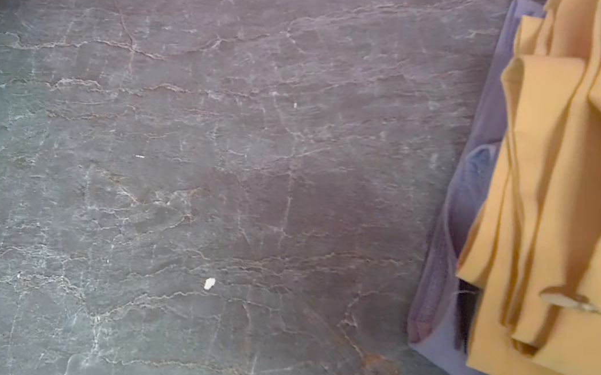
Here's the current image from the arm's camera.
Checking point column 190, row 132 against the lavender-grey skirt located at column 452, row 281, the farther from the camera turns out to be point column 190, row 132.
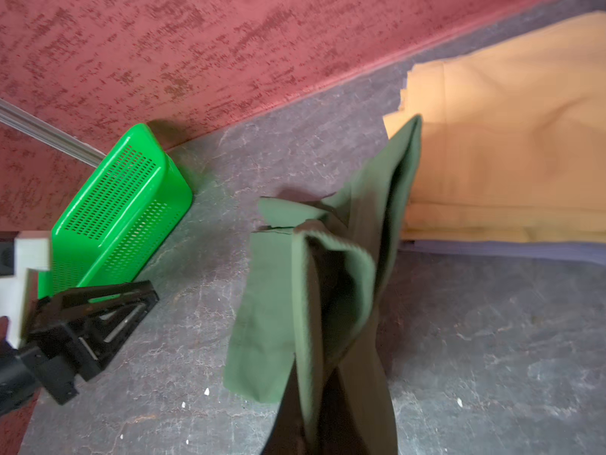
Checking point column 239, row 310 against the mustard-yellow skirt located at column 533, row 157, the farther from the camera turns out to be point column 239, row 310.
